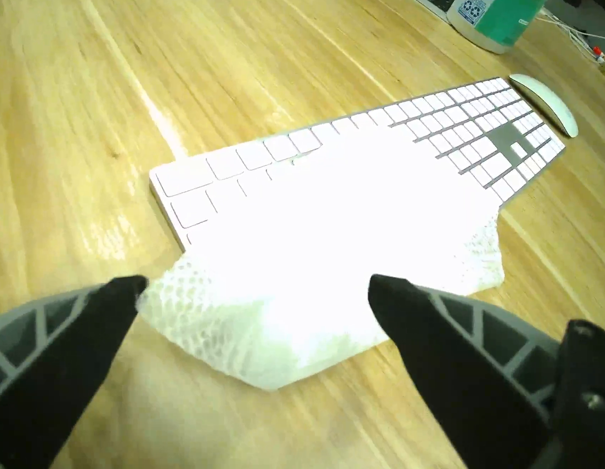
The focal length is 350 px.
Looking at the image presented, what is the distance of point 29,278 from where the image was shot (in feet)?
0.414

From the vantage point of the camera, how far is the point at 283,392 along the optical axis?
145 millimetres

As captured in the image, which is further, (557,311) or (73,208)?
(557,311)

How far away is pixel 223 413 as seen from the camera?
0.434 feet

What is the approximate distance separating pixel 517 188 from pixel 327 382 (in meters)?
0.228

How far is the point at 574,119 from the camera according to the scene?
1.331 feet

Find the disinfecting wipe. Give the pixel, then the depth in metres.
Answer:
[242,335], 0.135 metres

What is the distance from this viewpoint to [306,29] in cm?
30.9

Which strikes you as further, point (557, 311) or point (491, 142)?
point (491, 142)

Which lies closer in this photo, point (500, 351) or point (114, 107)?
point (500, 351)

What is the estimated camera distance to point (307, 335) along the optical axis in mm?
147

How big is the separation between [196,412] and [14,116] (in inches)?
7.07

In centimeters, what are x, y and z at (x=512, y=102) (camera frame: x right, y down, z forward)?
(23.6, -14.1, 36.3)

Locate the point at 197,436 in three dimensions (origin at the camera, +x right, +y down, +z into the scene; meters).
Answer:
(-0.037, 0.076, 0.125)

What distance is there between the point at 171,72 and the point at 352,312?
19.2 cm

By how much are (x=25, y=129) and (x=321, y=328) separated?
0.183 m

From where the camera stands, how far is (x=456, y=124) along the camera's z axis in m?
0.289

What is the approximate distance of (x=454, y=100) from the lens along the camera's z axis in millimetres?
312
